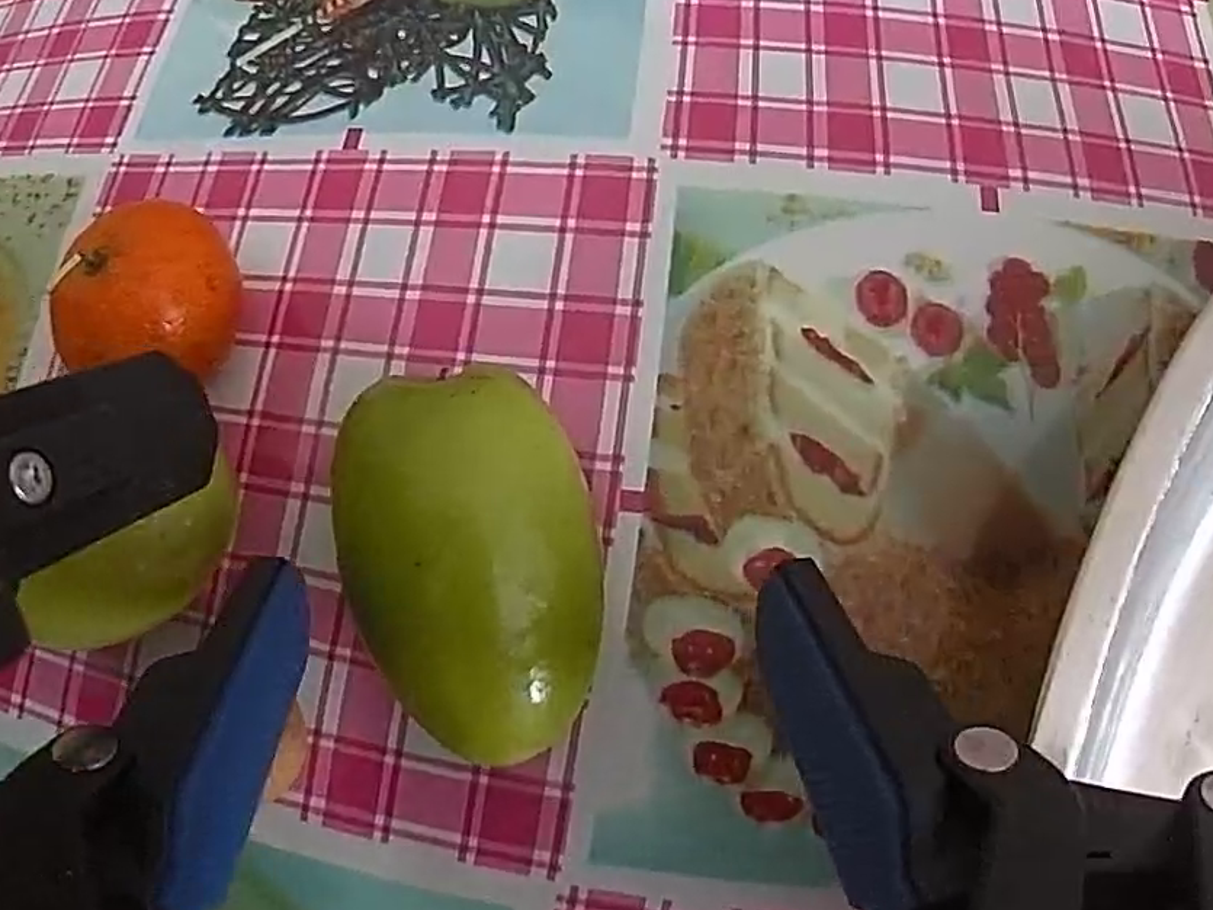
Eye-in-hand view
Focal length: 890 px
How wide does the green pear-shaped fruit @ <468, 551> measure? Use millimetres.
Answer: 35 millimetres
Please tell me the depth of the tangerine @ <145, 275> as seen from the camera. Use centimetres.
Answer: 14.0 centimetres
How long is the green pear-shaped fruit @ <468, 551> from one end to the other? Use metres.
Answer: 0.053 metres
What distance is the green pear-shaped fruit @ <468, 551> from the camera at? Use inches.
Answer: 4.3 inches
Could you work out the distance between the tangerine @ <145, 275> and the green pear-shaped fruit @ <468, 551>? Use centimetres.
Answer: 7.4 centimetres
